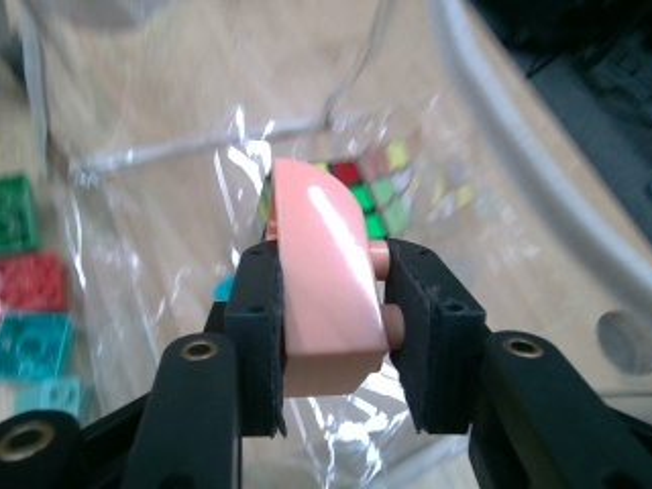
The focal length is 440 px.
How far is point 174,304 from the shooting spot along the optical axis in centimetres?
25.5

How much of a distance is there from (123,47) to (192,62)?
0.052 meters

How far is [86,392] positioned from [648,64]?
7.466 ft

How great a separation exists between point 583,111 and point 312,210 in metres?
1.793

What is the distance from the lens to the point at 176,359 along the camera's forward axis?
0.210 ft

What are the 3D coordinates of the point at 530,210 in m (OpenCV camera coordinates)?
(0.164, -0.027, 0.367)

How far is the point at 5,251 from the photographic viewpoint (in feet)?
0.714

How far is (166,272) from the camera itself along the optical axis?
0.857 feet

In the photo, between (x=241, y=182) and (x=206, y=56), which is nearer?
(x=241, y=182)

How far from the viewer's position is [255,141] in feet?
1.044

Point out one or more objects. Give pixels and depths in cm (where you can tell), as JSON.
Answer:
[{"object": "colourful puzzle cube", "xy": [371, 184], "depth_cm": 25.7}, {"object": "clear plastic pouch", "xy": [164, 223]}, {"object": "pink curved brick", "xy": [327, 276], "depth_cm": 9.4}]

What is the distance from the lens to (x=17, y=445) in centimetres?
5.2

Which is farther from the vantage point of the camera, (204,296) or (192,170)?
(192,170)

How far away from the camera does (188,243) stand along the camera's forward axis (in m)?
0.272

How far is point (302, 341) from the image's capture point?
85 mm

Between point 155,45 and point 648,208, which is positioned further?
point 648,208

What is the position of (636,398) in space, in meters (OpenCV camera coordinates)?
(0.214, 0.107, 0.319)

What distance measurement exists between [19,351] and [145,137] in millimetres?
159
